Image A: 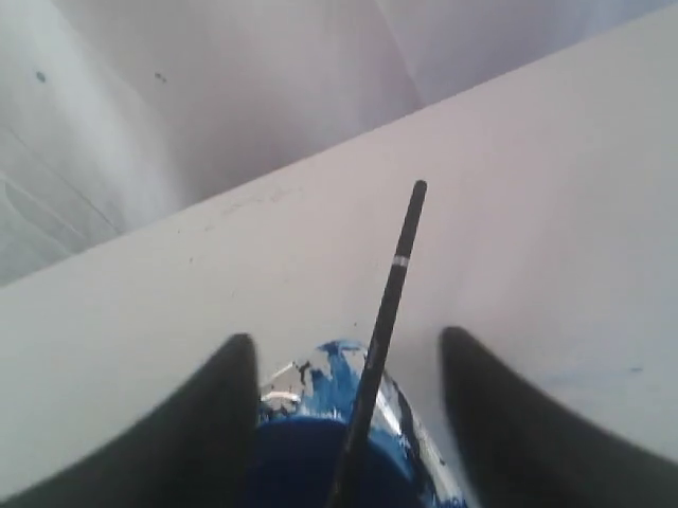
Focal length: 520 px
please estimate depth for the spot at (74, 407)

About 417 mm.

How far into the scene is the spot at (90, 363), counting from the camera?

442 mm or so.

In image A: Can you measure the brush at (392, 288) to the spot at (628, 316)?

Roughly 122 mm in a straight line.

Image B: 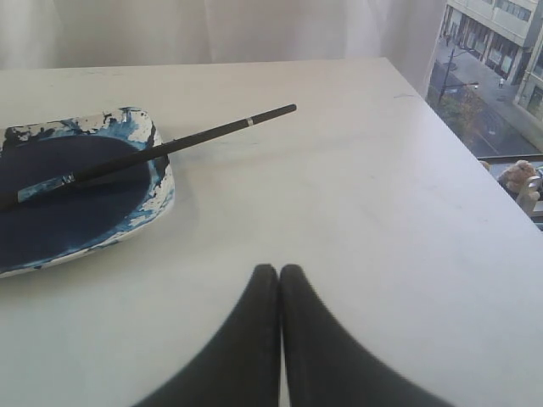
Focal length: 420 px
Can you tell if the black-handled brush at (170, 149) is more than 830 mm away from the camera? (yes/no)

no

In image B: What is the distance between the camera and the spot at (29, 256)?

About 324 mm from the camera.

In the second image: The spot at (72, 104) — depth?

570 mm.

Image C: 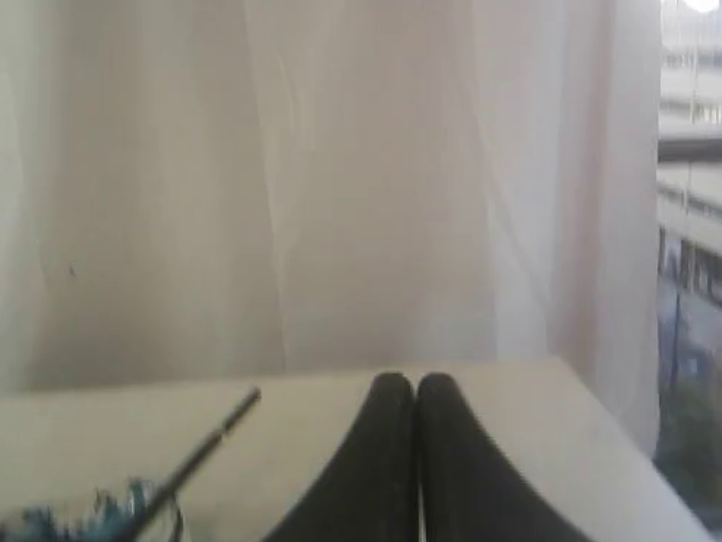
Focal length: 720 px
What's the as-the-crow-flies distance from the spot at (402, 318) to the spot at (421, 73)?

The distance is about 271 mm.

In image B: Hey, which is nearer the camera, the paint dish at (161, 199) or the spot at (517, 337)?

Closer: the spot at (517, 337)

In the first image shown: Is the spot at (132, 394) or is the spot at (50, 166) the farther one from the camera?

The spot at (50, 166) is the farther one.

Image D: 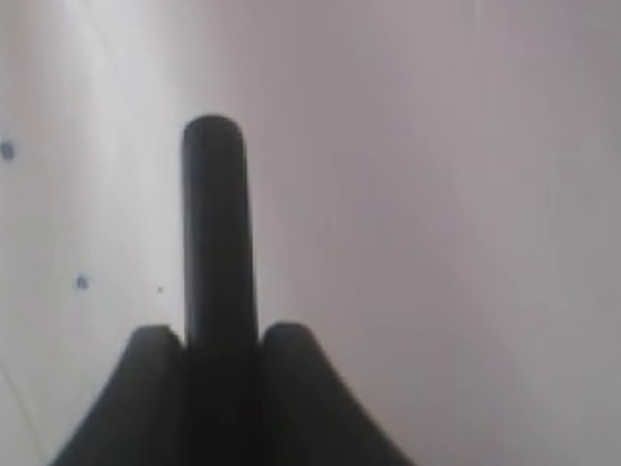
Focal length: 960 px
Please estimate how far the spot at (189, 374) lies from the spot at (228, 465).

Roughly 11 mm in a straight line.

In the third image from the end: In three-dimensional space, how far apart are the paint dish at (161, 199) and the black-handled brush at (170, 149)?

Just about 71 mm.

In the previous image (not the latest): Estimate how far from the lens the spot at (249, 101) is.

It's about 749 mm away.

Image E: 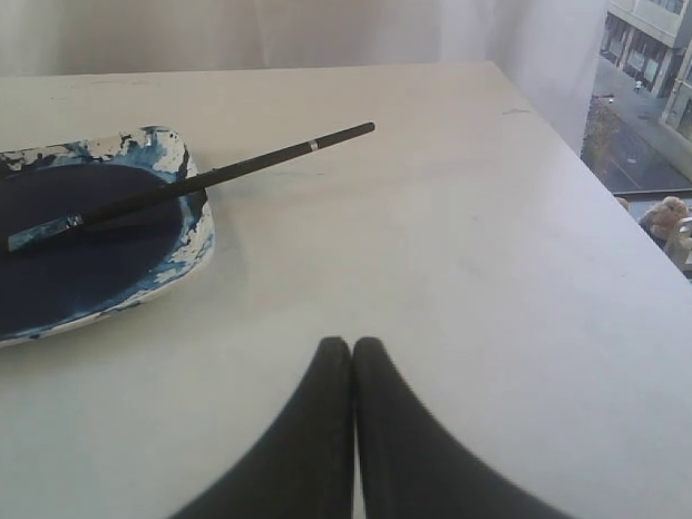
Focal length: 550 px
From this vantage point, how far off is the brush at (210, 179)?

Depth: 414 mm.

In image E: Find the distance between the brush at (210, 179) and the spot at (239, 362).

approx 161 mm

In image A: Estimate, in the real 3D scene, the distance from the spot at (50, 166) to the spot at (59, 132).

~56 mm

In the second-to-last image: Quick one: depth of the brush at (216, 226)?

120 mm, roughly.

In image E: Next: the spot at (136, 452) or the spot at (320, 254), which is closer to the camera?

The spot at (136, 452) is nearer the lens.

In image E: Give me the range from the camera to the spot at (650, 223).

Depth: 1512 mm.

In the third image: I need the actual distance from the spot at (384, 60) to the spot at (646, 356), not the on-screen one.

approx 450 mm

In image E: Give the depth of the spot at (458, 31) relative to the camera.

Roughly 735 mm from the viewpoint.

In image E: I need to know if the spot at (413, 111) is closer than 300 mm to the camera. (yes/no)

no

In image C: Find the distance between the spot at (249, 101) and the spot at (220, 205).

Just about 115 mm.

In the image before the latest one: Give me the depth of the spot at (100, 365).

It's roughly 525 mm from the lens.

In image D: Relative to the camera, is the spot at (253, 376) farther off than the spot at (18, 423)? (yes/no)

no

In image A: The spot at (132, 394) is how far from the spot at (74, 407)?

roughly 58 mm

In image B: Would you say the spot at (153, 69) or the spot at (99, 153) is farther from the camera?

I think the spot at (153, 69).

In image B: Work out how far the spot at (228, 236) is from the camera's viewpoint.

It's 356 mm away.

